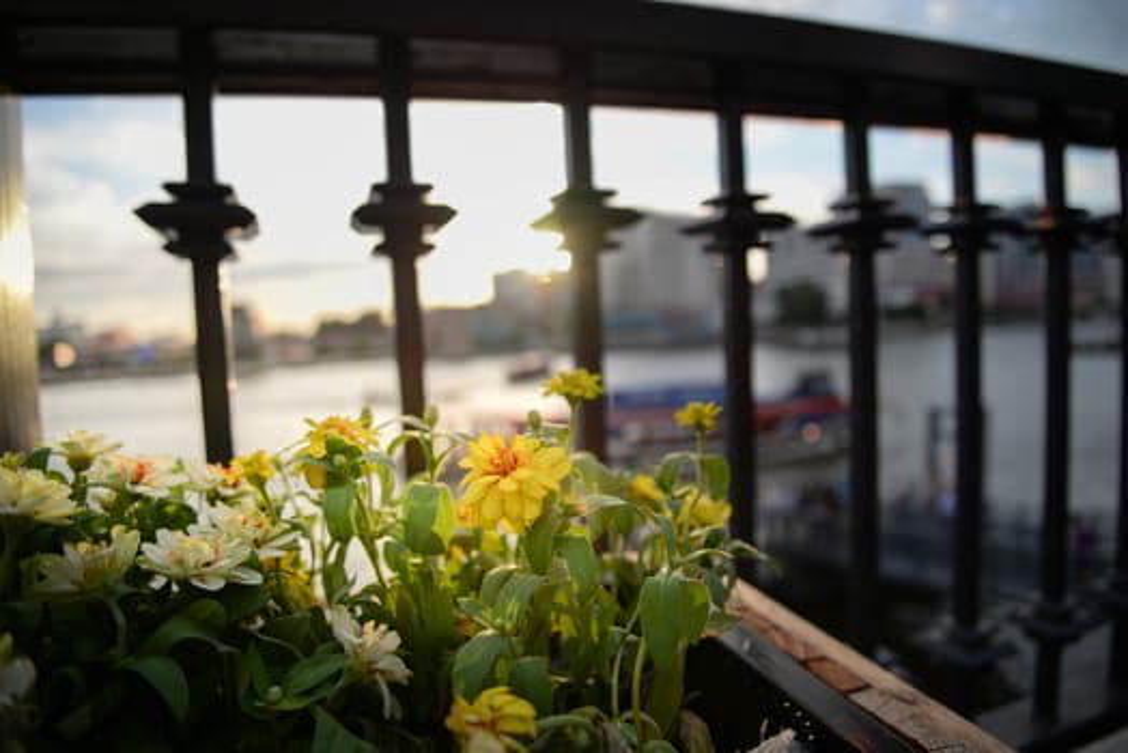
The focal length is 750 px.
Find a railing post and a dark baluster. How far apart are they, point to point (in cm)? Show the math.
Railing post: pixel (967, 515), depth ≈ 101.9 cm
Dark baluster: pixel (1053, 538), depth ≈ 111.0 cm
Difference across the image ≈ 18.4 cm
Depth difference = 111.0 − 101.9 = 9.1 cm
Distance = √(difference across the image² + depth difference²) = √(18.4² + 9.1²) = 20.5 cm
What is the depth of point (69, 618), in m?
0.518
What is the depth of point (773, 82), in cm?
98.6
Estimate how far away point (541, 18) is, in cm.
84.0
